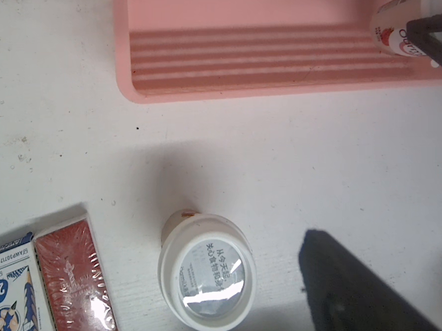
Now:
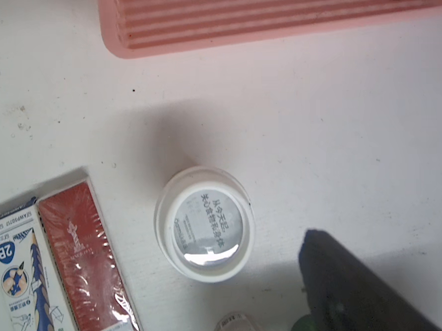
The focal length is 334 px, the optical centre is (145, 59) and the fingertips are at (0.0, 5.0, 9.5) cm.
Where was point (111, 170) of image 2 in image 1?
[110, 208]
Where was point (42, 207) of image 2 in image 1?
[39, 244]
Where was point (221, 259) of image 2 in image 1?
[221, 309]
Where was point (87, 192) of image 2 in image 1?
[86, 230]
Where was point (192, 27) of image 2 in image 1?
[196, 69]
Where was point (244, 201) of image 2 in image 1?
[247, 252]
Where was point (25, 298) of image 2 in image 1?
out of view
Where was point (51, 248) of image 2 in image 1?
[46, 287]
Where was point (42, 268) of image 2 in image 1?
[35, 309]
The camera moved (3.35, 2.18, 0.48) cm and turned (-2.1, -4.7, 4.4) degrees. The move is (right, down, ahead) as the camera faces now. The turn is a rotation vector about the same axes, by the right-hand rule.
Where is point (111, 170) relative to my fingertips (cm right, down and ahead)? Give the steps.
Same point in image 1: (110, 208)
Lens distortion: small
Corrected for the turn = (110, 208) rotated by (2.1, 4.7, -4.4) degrees = (149, 194)
Disparity in x = 149 − 111 = 38 px
Pixels from centre = 149 − 145 = 4 px
Depth = (focal length × move right − pixels from centre × move ahead) / disparity = (334 × 3.35 − 4 × 0.48) / 38 = (1118.9 − 1.92) / 38 = 1116.98 / 38 = 29.4 cm
Right of the camera ≈ -3.0 cm
Down from the camera ≈ 9.2 cm
From the fingertips = (right, down, depth) − fingertips = (-3.0, 9.2, 29.4) − (0.0, 5.0, 9.5) = (-3.0, 4.2, 19.9) cm
Between the fingers? no
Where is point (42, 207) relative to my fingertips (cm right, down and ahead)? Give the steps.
Same point in image 1: (39, 244)
Lens distortion: small
Corrected for the turn = (39, 244) rotated by (2.1, 4.7, -4.4) degrees = (84, 231)
Disparity in x = 84 − 42 = 42 px
Pixels from centre = 84 − 145 = -61 px
Depth = (focal length × move right − pixels from centre × move ahead) / disparity = (334 × 3.35 − (-61) × 0.48) / 42 = (1118.9 − (-29.28)) / 42 = 1148.18 / 42 = 27.3 cm
Right of the camera ≈ -8.5 cm
Down from the camera ≈ 11.3 cm
From the fingertips = (right, down, depth) − fingertips = (-8.5, 11.3, 27.3) − (0.0, 5.0, 9.5) = (-8.5, 6.3, 17.8) cm
Between the fingers? no
